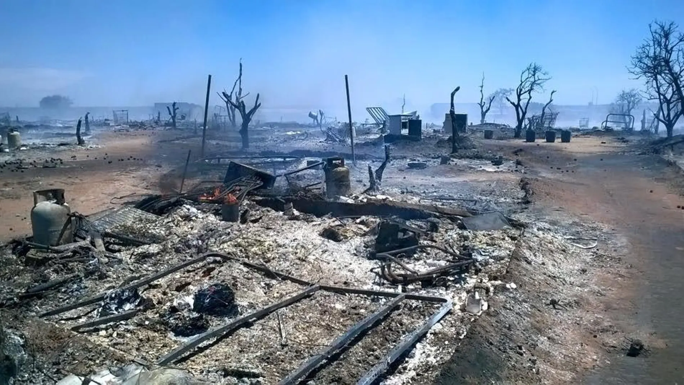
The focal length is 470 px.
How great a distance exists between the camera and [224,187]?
1260 centimetres

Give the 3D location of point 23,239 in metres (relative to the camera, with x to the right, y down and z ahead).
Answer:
(-5.88, 0.86, 8.76)

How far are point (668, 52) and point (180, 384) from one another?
36.0 m

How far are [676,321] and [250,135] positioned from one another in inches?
1403

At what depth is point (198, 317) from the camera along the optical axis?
5.96 meters

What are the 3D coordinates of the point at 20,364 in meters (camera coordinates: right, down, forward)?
(-3.14, 1.68, 4.64)

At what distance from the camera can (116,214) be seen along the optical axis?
33.0 ft

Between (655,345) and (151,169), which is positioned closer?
(655,345)

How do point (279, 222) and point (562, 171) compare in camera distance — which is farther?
point (562, 171)

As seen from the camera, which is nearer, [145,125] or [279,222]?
[279,222]

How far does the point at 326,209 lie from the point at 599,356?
696 centimetres

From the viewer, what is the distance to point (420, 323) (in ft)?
19.2

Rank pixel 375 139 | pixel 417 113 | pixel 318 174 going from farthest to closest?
pixel 417 113 → pixel 375 139 → pixel 318 174

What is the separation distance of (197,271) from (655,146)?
2658 centimetres

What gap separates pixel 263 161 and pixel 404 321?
50.5 feet

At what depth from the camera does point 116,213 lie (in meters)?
10.1

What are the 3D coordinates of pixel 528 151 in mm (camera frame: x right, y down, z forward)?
(10120, -2210, 25781)

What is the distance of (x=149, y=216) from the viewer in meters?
10.4

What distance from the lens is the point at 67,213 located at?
8539 millimetres

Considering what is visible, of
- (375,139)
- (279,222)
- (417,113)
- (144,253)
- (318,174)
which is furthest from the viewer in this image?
(417,113)

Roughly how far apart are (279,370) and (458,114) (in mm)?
35960

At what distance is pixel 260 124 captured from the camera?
55938 mm

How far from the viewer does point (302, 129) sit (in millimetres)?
48969
